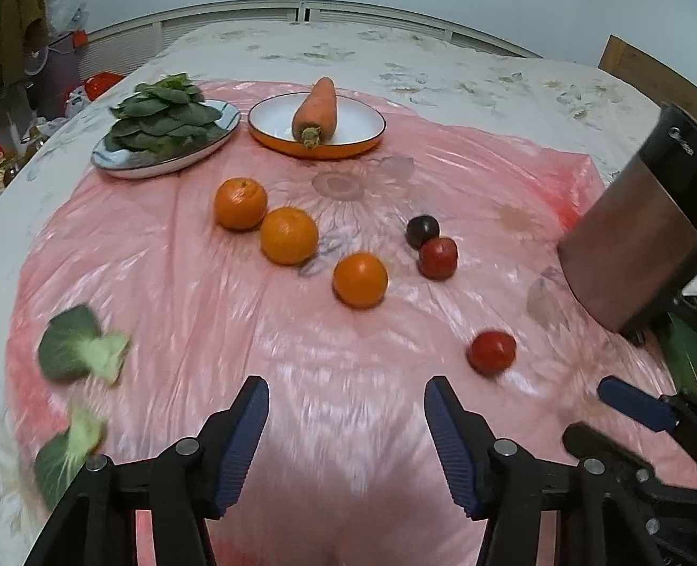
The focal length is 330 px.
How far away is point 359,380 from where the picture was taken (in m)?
0.191

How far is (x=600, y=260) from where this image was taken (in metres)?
0.262

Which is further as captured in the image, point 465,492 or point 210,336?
point 210,336

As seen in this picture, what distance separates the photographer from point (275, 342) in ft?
0.649

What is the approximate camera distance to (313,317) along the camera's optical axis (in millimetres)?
215

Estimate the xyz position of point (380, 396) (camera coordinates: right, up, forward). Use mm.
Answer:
(19, -68, 186)

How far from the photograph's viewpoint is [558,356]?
22.0 cm

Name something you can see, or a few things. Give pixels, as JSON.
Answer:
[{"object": "green tray", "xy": [691, 365]}]

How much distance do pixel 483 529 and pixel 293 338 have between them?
0.549 feet

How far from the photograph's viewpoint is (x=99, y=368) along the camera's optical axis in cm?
15.6

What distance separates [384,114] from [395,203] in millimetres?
209

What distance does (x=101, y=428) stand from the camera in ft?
0.458

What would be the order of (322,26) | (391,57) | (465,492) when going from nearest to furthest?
(465,492) → (391,57) → (322,26)

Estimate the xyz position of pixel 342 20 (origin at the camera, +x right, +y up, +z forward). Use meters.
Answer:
(-0.027, 1.437, 1.357)

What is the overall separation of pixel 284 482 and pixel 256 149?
32.1 cm

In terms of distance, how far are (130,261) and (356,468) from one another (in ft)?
0.703

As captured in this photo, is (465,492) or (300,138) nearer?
(465,492)

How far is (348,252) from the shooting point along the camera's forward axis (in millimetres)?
256
